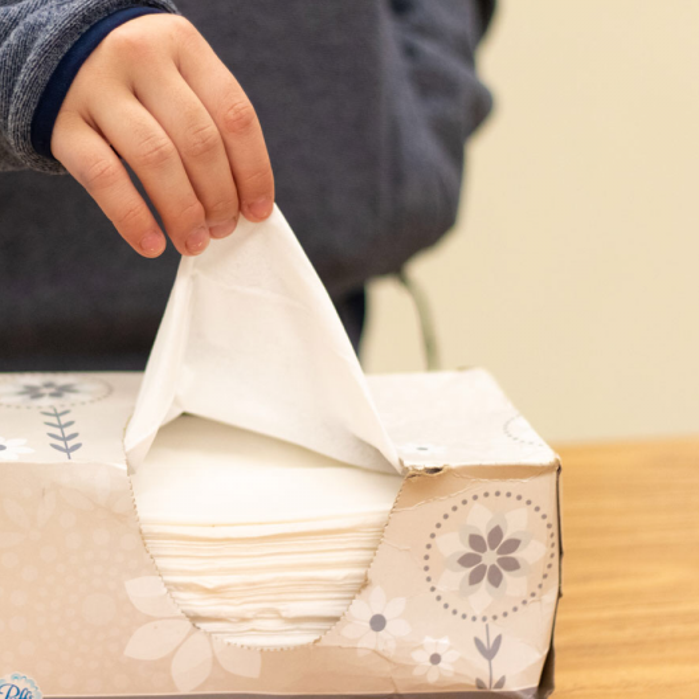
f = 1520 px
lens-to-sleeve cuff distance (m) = 0.58
